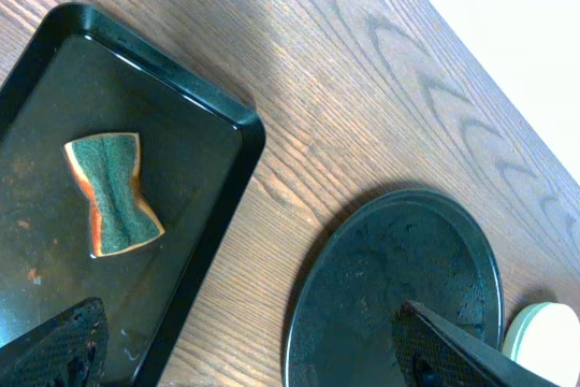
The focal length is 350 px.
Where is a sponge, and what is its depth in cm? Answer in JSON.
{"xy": [103, 155], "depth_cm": 26.0}
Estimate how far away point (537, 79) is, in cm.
48.6
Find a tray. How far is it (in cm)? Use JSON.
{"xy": [1, 269], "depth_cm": 25.5}
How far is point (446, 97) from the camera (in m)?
0.474
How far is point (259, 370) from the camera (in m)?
0.350
